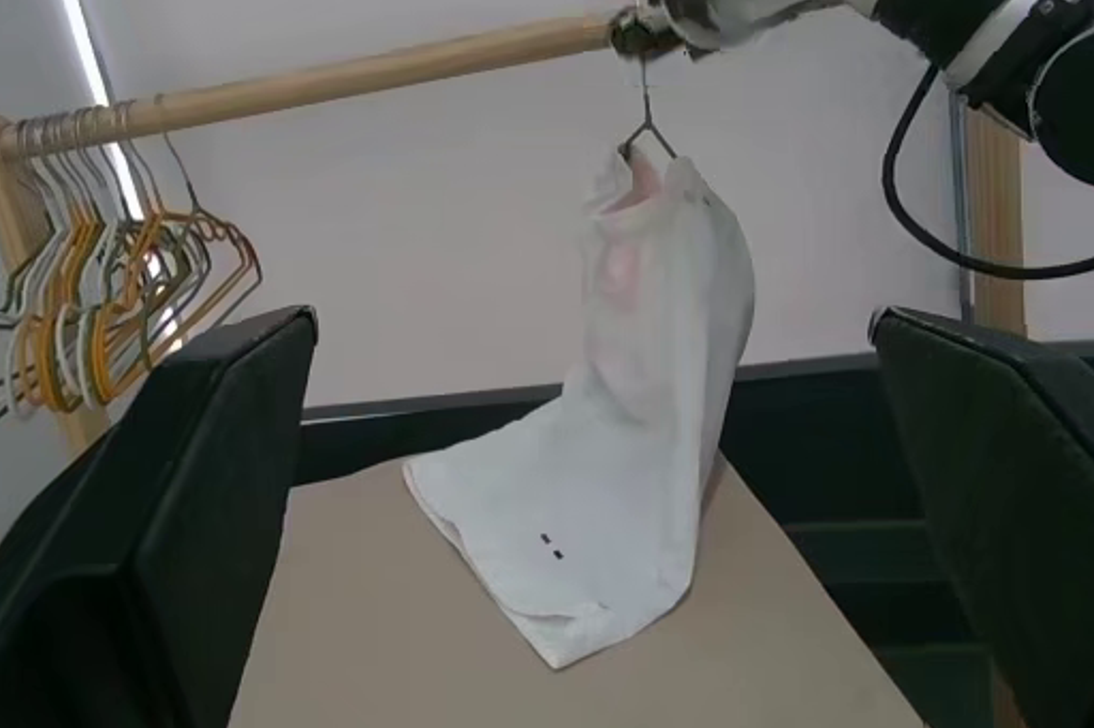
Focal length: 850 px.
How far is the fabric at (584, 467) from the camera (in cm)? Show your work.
Actual size ~ 28.6 cm
Opposite edges: (496, 600), (742, 233)
Size in pixels = sqrt((742 - 496)**2 + (600 - 233)**2) = 442 px
Distance = focal length * actual size / size in pixels = 850 * 28.6 / 442 = 55.0 cm
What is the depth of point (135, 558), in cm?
6.1
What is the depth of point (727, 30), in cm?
42.3
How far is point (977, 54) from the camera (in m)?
0.333
